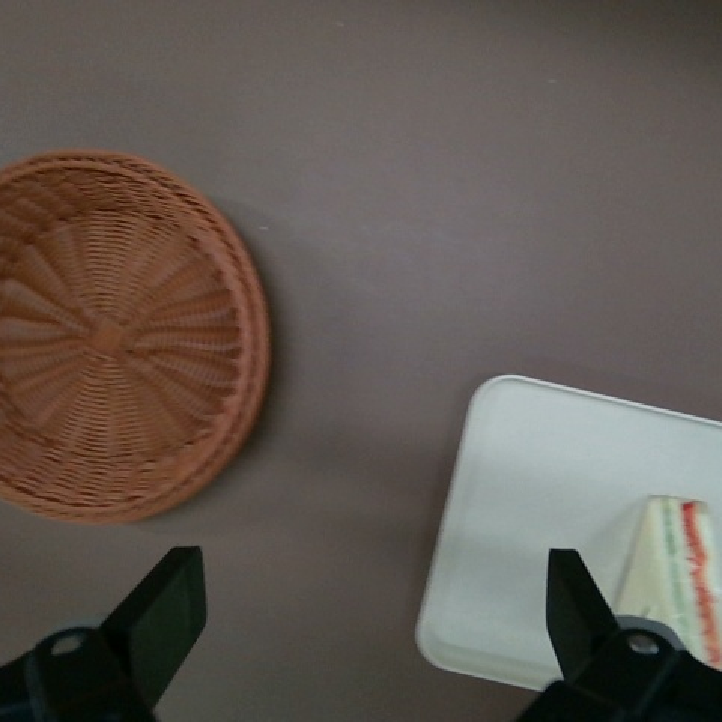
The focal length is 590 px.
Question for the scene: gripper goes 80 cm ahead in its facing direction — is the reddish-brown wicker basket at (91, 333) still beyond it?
no

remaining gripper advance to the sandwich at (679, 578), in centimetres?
26.7

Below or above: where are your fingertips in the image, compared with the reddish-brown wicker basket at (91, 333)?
below

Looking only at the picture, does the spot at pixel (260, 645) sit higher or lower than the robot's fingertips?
lower

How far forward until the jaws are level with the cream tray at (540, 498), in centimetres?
32.6

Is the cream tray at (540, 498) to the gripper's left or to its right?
right

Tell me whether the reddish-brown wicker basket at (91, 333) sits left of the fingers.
yes

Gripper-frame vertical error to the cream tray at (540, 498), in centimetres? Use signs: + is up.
-11.5

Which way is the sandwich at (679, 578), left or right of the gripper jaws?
right

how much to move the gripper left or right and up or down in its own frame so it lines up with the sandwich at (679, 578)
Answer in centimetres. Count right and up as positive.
(21.4, -15.8)

